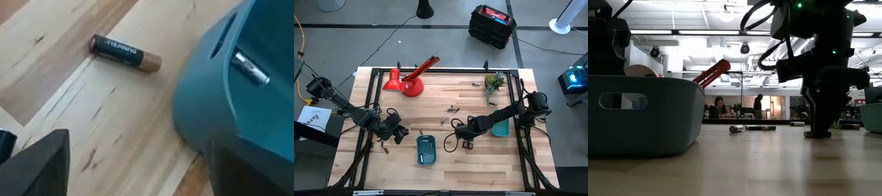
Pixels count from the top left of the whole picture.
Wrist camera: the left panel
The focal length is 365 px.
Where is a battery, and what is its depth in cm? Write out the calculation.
Position in the image: (125, 53)
Edges: (90, 42), (159, 66)
Size in pixels = √((159 − 90)² + (66 − 42)²) = 73 px
True size ≈ 4.4 cm
Depth = focal length × true size / size in pixels = 365 × 4.4 / 73 = 22.0 cm
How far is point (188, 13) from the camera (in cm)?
24.7
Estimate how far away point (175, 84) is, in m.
0.226
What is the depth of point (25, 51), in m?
0.192
